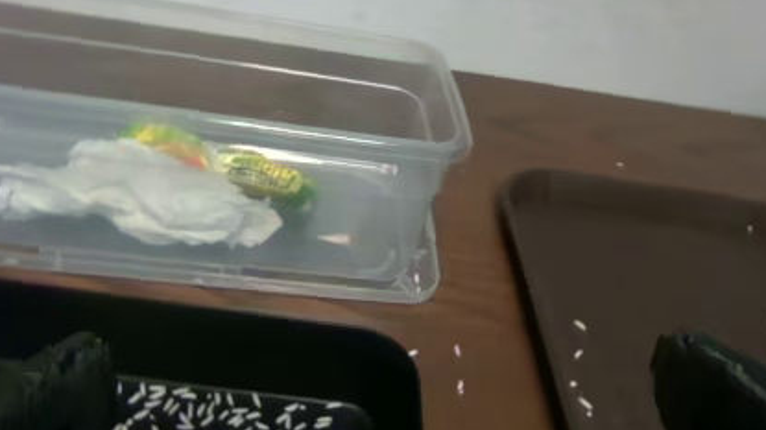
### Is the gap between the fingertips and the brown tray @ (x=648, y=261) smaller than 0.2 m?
no

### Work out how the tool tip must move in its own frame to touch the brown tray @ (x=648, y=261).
right 0.180 m, down 0.171 m, forward 0.257 m

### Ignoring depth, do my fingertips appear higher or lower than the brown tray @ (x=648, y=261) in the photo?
lower

